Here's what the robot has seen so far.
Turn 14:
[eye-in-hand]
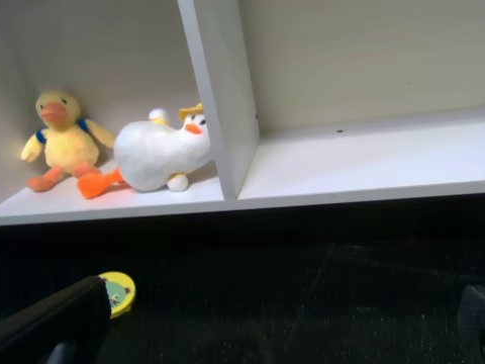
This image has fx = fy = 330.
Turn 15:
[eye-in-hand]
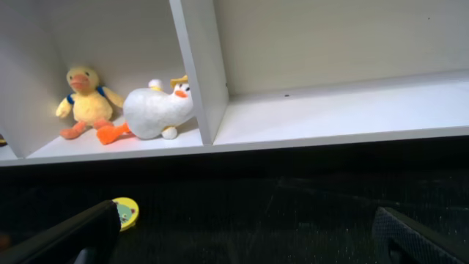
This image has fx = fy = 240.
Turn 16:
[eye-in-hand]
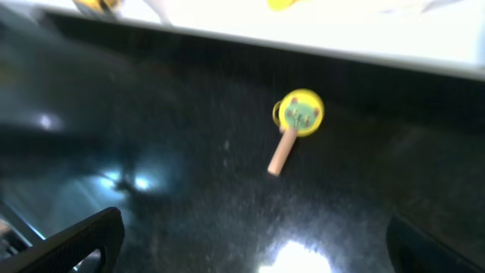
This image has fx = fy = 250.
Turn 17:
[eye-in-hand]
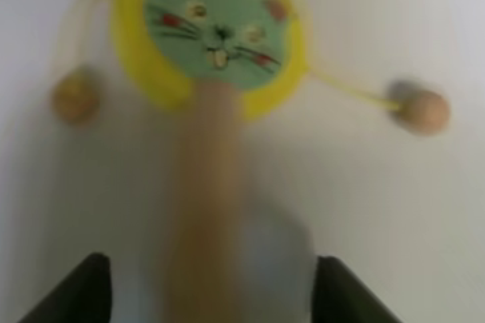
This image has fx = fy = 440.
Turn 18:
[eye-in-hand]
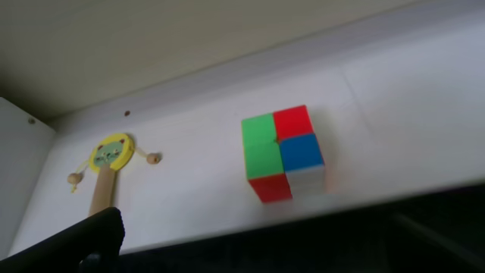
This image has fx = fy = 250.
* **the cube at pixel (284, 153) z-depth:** 172 mm
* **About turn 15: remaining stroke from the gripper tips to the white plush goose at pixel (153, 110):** 243 mm
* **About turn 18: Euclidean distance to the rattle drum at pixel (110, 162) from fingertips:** 219 mm
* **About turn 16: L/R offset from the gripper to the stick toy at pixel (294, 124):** right by 57 mm
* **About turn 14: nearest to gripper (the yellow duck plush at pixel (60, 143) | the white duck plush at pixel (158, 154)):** the white duck plush
